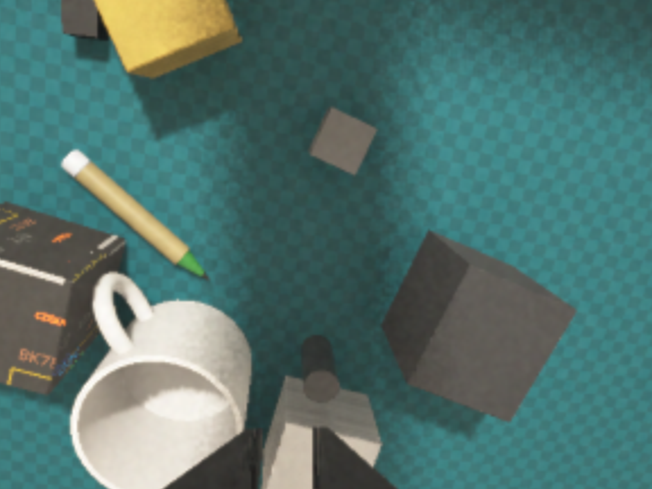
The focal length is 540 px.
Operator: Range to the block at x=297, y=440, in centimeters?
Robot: ~30.4 cm
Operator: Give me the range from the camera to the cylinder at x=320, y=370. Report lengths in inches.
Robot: ~11.9 in
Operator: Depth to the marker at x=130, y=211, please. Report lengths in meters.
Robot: ~0.311 m
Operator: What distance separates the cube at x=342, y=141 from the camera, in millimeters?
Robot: ~297 mm
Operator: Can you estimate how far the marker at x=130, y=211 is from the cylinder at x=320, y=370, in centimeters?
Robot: ~14.3 cm
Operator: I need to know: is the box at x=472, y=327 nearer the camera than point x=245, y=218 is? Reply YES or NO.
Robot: YES
